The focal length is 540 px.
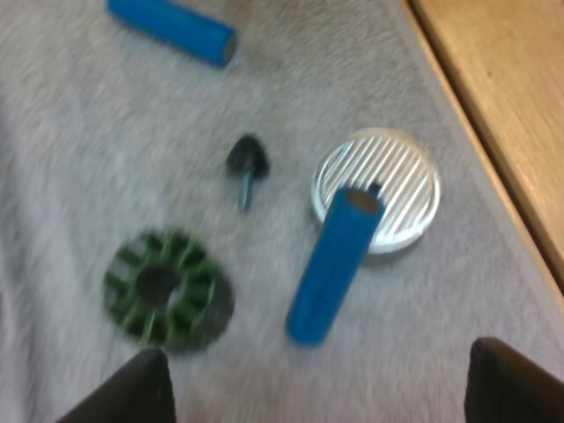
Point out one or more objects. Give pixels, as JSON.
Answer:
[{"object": "silver disc", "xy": [378, 189]}]

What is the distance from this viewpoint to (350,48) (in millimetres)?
253

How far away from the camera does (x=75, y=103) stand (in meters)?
0.251

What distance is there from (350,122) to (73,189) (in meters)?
0.126

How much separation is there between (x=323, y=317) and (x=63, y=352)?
0.105m

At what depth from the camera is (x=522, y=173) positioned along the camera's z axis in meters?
0.229

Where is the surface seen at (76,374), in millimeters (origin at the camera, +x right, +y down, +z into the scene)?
(-85, 60, 211)

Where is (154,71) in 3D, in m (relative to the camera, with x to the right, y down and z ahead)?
(-0.065, -0.071, 0.255)

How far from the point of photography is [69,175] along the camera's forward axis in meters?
0.239

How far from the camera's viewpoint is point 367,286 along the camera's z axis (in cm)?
21.6

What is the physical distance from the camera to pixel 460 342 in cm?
20.7

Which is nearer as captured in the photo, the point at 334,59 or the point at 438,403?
the point at 438,403

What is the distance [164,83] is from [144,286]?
0.111 m

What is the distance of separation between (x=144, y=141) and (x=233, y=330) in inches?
3.75

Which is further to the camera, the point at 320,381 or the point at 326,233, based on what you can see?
the point at 320,381

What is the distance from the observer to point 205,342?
0.684 ft

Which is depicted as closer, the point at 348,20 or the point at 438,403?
the point at 438,403

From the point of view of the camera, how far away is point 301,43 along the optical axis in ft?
0.838
